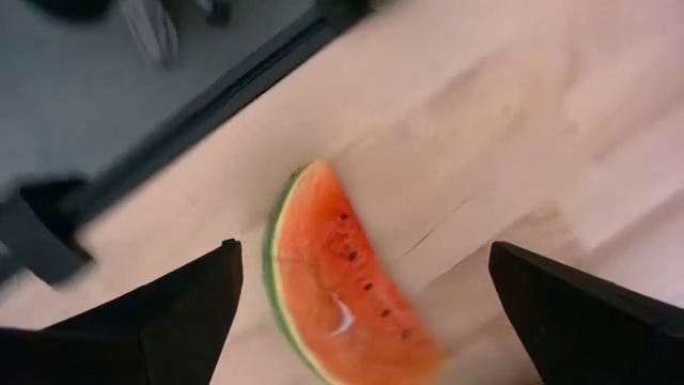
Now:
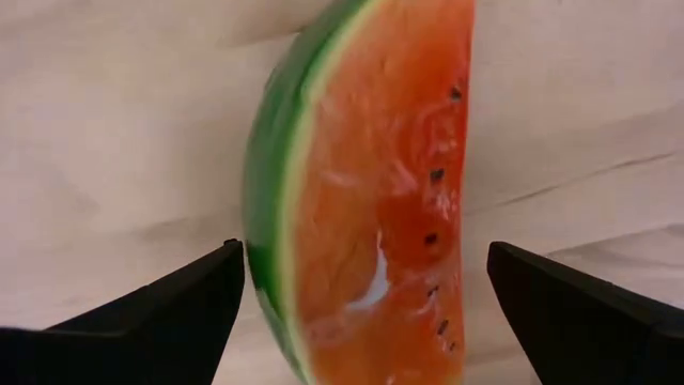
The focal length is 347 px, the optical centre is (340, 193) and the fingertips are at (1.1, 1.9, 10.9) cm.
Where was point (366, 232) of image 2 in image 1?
[326, 296]
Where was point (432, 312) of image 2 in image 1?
[390, 326]
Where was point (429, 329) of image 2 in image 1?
[393, 336]
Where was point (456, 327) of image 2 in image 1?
[417, 331]
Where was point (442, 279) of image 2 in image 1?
[387, 304]
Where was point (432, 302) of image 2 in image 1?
[387, 319]
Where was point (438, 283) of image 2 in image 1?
[386, 308]
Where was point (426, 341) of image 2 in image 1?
[395, 343]
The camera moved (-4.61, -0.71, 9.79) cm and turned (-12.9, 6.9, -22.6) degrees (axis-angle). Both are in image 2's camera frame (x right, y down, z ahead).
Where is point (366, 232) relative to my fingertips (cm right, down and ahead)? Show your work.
Match in image 1: (326, 296)
Lens distortion: small
Corrected for the turn = (326, 296) rotated by (12.9, -6.9, 22.6) degrees = (263, 197)
Shift in x = 263 - 366 = -103 px
Pixels from centre = 263 - 340 = -77 px
Depth = (focal length · move right - pixels from centre · move ahead) / shift = (347 · (-4.61) - (-77) · 9.79) / (-103) = (-1599.67 - (-753.83)) / (-103) = -845.84 / (-103) = 8.2 cm
Right of the camera = (x - centre x) · depth / focal length = (366 - 340) · 8.2 / 347 = 0.6 cm
Down from the camera = (y - centre y) · depth / focal length = (232 - 193) · 8.2 / 347 = 0.9 cm
From the fingertips = (right, down, depth) - fingertips = (0.6, 0.9, 8.2) - (1.1, 1.9, 10.9) = (-0.5, -1.0, -2.7) cm
Is that point where the fingertips would close? no
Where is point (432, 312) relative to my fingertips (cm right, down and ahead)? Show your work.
Match in image 1: (390, 326)
Lens distortion: small
Corrected for the turn = (390, 326) rotated by (12.9, -6.9, 22.6) degrees = (310, 244)
Shift in x = 310 - 432 = -122 px
Pixels from centre = 310 - 340 = -30 px
Depth = (focal length · move right - pixels from centre · move ahead) / shift = (347 · (-4.61) - (-30) · 9.79) / (-122) = (-1599.67 - (-293.7)) / (-122) = -1305.97 / (-122) = 10.7 cm
Right of the camera = (x - centre x) · depth / focal length = (432 - 340) · 10.7 / 347 = 2.8 cm
Down from the camera = (y - centre y) · depth / focal length = (312 - 193) · 10.7 / 347 = 3.7 cm
From the fingertips = (right, down, depth) - fingertips = (2.8, 3.7, 10.7) - (1.1, 1.9, 10.9) = (1.7, 1.8, -0.2) cm
Is that point where the fingertips would close? maybe
